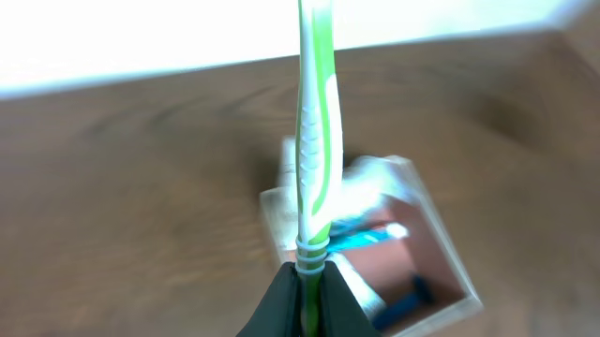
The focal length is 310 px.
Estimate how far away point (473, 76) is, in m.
0.650
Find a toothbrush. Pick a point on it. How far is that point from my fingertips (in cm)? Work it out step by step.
Where the fingertips would meet: at (298, 276), depth ≈ 9.5 cm
Toothbrush: at (320, 150), depth ≈ 8.3 cm
Ahead = object depth − fingertip depth = 8.3 − 9.5 = -1.2 cm
Right of the fingertips ≈ 0.6 cm
Down from the fingertips ≈ -3.9 cm
Straight-line distance = √(ahead² + right² + down²) = √((-1.2)² + 0.6² + (-3.9)²) = 4.1 cm
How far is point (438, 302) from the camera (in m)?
0.373
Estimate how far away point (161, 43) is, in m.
0.456
